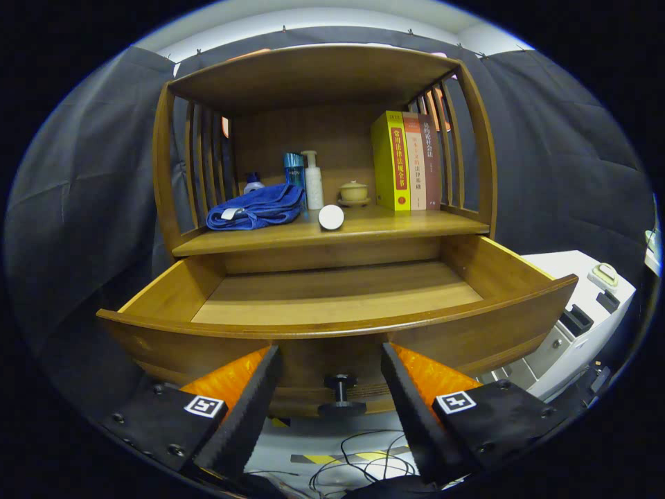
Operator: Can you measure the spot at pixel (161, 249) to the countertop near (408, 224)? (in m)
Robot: 1.022 meters
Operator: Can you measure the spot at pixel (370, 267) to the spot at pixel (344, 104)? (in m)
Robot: 0.610 meters
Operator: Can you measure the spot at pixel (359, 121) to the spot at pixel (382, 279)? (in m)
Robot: 0.579 meters
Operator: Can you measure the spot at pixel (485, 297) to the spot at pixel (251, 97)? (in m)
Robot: 0.800 meters
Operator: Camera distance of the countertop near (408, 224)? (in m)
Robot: 0.390 meters
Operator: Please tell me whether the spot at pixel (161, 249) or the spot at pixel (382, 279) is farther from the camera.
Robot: The spot at pixel (161, 249)
